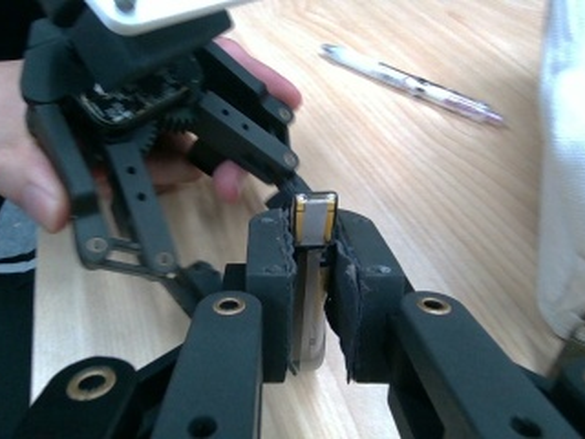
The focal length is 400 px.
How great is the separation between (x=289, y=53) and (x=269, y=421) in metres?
0.275

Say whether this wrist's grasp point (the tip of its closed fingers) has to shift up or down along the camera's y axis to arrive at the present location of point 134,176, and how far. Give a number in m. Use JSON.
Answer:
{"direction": "up", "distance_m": 0.022}

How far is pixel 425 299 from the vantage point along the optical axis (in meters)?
0.073

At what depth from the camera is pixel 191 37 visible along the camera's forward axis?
137 mm

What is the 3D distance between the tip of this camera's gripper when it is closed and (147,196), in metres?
0.063

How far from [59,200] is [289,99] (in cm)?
11.6

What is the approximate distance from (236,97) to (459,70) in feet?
0.644

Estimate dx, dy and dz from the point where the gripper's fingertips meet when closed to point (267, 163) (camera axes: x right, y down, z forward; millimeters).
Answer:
(-14, -30, 56)

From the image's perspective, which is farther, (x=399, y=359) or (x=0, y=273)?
(x=0, y=273)

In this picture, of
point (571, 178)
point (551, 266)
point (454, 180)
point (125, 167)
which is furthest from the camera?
point (454, 180)

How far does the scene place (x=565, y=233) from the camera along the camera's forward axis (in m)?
0.138

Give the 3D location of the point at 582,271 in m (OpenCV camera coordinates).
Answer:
(0.096, 0.017, 0.135)

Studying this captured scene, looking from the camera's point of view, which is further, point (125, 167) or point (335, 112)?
point (335, 112)

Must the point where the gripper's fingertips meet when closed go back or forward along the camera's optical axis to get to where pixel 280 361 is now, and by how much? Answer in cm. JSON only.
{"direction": "back", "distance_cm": 3.4}

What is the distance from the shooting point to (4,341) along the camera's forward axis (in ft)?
0.823

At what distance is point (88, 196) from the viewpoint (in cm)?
12.7

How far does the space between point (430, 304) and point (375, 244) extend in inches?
0.71

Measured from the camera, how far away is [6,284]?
0.276m

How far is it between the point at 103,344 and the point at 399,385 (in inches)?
5.62

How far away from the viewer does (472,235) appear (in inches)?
7.78

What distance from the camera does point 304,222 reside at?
3.65 inches

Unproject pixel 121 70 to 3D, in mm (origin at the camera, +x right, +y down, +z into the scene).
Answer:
(-56, -49, 128)

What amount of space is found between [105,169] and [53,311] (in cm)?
8.2

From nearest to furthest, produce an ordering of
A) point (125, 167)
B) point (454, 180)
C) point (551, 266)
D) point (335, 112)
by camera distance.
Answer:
point (125, 167)
point (551, 266)
point (454, 180)
point (335, 112)

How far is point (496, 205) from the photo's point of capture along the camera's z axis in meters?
0.209

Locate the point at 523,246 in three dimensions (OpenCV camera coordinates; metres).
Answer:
(0.109, 0.013, 0.192)

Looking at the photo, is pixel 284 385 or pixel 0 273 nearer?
pixel 284 385
